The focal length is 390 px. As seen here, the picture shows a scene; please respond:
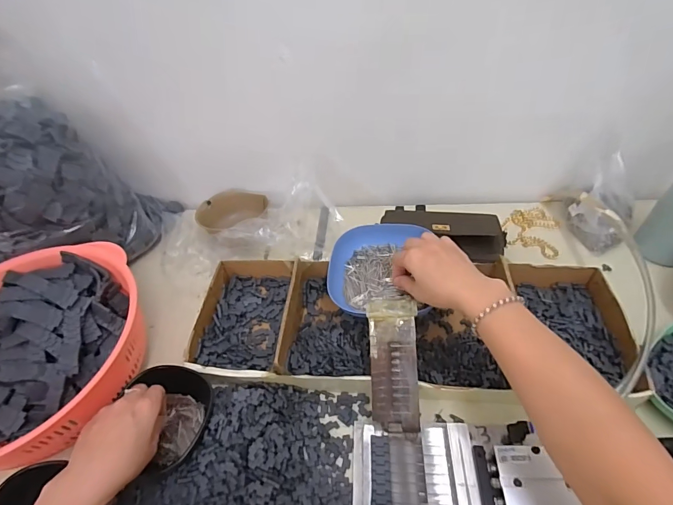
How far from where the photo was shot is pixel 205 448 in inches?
15.52

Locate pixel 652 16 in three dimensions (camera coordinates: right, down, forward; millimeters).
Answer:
(469, -350, 583)

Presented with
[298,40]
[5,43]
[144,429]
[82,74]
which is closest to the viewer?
[144,429]

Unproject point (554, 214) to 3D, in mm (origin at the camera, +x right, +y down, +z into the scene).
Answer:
(343, -60, 615)

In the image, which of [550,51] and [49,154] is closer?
[49,154]

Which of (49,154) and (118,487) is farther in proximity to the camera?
(49,154)

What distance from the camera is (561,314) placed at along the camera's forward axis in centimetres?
48.6

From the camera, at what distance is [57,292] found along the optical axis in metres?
0.479

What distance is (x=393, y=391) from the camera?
1.343 ft

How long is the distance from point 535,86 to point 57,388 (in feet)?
2.871

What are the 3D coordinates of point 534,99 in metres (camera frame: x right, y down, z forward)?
(0.373, -0.288, 0.739)

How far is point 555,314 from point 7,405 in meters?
0.648

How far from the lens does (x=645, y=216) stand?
55.2 cm

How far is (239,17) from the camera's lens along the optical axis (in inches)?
29.64

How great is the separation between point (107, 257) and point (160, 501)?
0.283 meters

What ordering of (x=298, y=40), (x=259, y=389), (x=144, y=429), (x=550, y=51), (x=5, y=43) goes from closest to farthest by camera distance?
(x=144, y=429) → (x=259, y=389) → (x=5, y=43) → (x=550, y=51) → (x=298, y=40)

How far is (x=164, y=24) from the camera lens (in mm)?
671

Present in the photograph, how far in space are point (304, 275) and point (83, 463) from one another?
1.022 ft

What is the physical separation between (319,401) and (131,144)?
0.533 m

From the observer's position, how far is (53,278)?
49.4cm

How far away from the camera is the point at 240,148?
2.639 feet

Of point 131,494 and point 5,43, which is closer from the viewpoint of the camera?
point 131,494

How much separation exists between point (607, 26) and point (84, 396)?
885 millimetres
